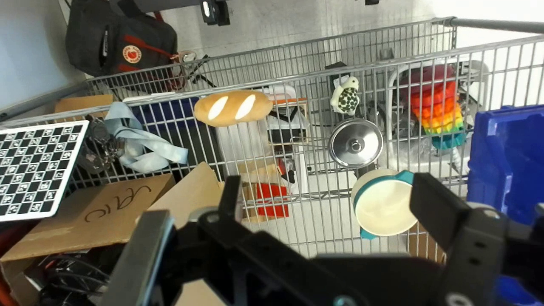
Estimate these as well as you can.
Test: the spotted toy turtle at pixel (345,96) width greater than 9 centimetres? No
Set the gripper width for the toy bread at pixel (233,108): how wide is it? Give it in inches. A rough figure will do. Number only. 2
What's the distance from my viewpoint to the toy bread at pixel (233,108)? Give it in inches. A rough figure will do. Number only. 21
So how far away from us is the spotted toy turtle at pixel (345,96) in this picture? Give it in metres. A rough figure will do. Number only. 0.55
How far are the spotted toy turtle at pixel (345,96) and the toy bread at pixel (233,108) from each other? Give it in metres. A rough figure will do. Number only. 0.20
